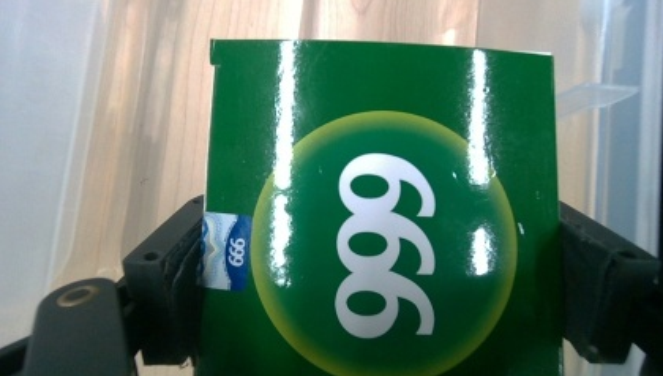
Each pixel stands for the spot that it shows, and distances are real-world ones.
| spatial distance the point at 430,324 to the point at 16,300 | 22.3 cm |
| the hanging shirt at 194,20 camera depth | No hanging shirt in view |
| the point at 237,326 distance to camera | 7.2 cm |
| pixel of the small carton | 378,210 |
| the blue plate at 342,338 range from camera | Not in view |
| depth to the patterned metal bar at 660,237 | Patterned metal bar not found |
